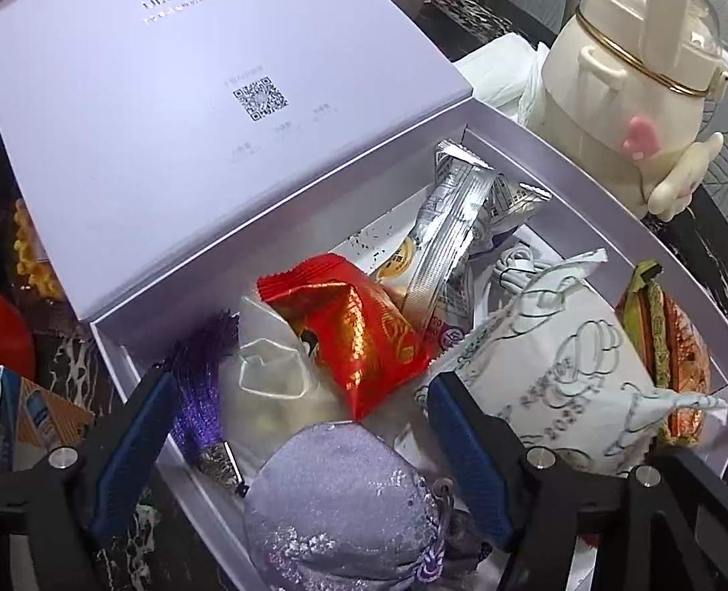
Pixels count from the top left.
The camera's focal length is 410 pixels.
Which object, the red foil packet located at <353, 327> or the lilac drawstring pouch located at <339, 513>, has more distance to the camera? the red foil packet
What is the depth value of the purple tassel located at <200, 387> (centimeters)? ~14.1 centimeters
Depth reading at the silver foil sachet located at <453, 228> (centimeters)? ~16.5 centimeters
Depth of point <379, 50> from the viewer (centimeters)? ~18.4 centimeters
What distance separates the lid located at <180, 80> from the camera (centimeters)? ~14.9 centimeters
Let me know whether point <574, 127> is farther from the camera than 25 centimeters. no
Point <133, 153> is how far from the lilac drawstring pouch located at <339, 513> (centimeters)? ~15.1 centimeters
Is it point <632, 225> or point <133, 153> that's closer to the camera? point <133, 153>
